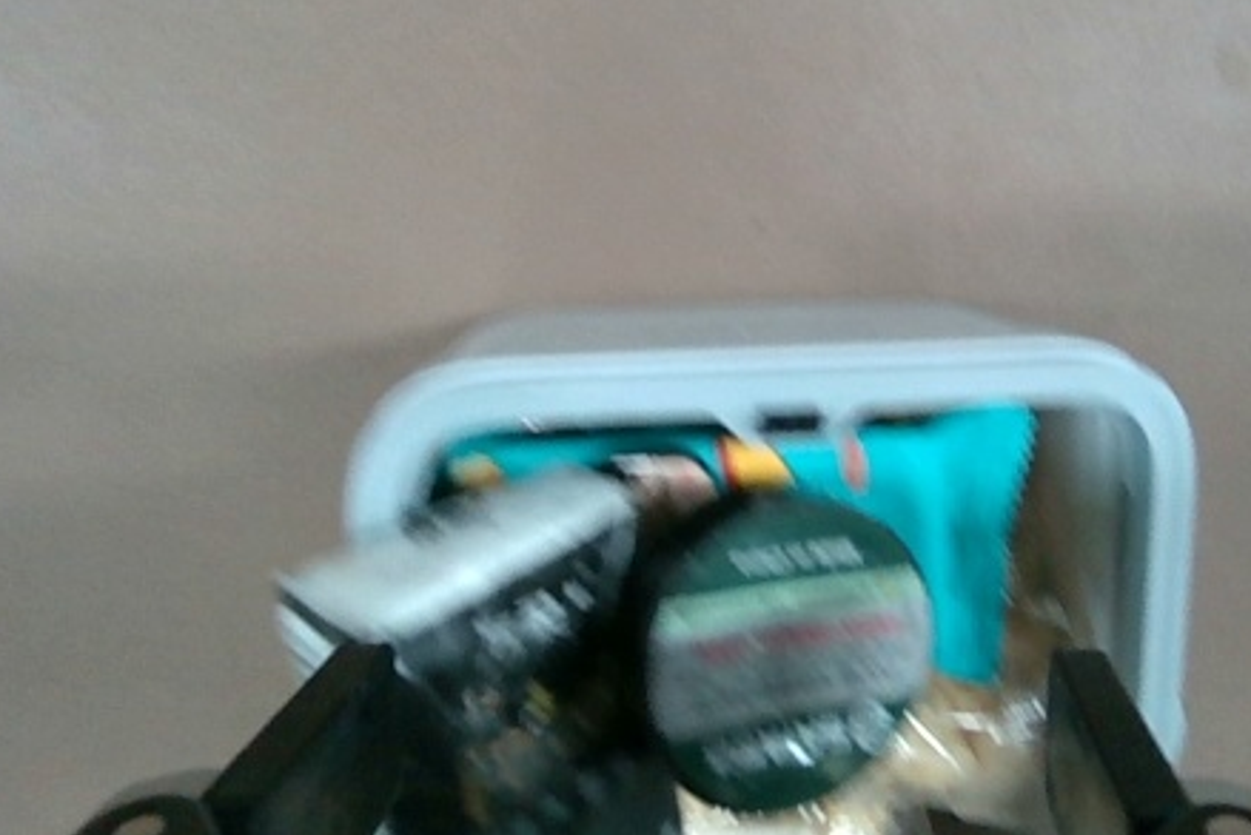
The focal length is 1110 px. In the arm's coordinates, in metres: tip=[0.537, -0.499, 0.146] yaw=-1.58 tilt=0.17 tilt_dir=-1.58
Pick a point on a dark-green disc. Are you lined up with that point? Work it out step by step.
Dark-green disc: pixel (785, 645)
Where the gripper would land: (712, 675)
Gap right in the picture ≈ 0.013 m
Gap up in the picture ≈ 0.002 m
Picture right, in the arm's axes = (cos(yaw), sin(yaw)) = (cos(-1.58), sin(-1.58)) = (-0.009, -1.000)
Picture up, in the arm's axes = (-sin(yaw), cos(yaw)) = (1.000, -0.009)
Move = gap right * picture right + gap up * picture up = 0.013 * (-0.009, -1.000) + 0.002 * (1.000, -0.009) = (0.002, -0.013) m
New position = tip + move = (0.537, -0.499) + (0.002, -0.013) = (0.539, -0.512) m
Length of the move = sqrt(0.002^2 + (-0.013)^2) = 0.013 m
Lined up (within 0.02 m)? 0.013 < 0.02, so yes
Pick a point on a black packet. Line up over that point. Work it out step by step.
Black packet: pixel (514, 722)
Where the gripper would land: (712, 675)
Gap right in the picture ≈ -0.031 m
Gap up in the picture ≈ -0.001 m
Picture right, in the arm's axes = (cos(yaw), sin(yaw)) = (cos(-1.58), sin(-1.58)) = (-0.009, -1.000)
Picture up, in the arm's axes = (-sin(yaw), cos(yaw)) = (1.000, -0.009)
Move = gap right * picture right + gap up * picture up = -0.031 * (-0.009, -1.000) + (-0.001) * (1.000, -0.009) = (-0.001, 0.031) m
New position = tip + move = (0.537, -0.499) + (-0.001, 0.031) = (0.536, -0.468) m
Length of the move = sqrt((-0.001)^2 + 0.031^2) = 0.031 m
Lined up before moving (within 0.02 m)? 0.031 >= 0.02, so no
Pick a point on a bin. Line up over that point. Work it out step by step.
Bin: pixel (1138, 460)
Where the gripper would land: (712, 675)
Gap right in the picture ≈ 0.083 m
Gap up in the picture ≈ 0.028 m
Picture right, in the arm's axes = (cos(yaw), sin(yaw)) = (cos(-1.58), sin(-1.58)) = (-0.009, -1.000)
Picture up, in the arm's axes = (-sin(yaw), cos(yaw)) = (1.000, -0.009)
Move = gap right * picture right + gap up * picture up = 0.083 * (-0.009, -1.000) + 0.028 * (1.000, -0.009) = (0.027, -0.083) m
New position = tip + move = (0.537, -0.499) + (0.027, -0.083) = (0.564, -0.582) m
Length of the move = sqrt(0.027^2 + (-0.083)^2) = 0.087 m
Lined up before moving (within 0.02 m)? 0.087 >= 0.02, so no
